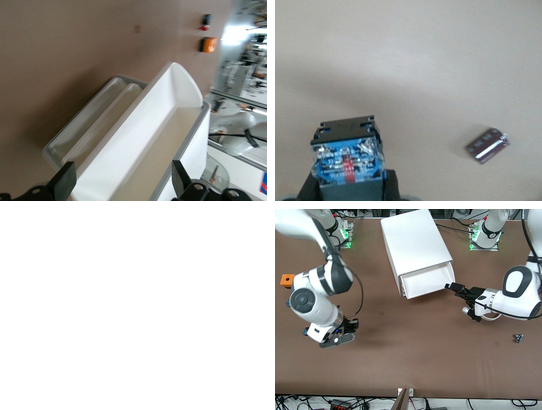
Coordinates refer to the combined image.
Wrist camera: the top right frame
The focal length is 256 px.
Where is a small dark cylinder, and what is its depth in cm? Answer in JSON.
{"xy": [486, 145], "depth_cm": 35.9}
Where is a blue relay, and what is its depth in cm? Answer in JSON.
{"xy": [347, 160], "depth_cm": 15.1}
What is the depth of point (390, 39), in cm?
37.0
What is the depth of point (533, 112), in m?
0.373
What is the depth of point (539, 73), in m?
0.368
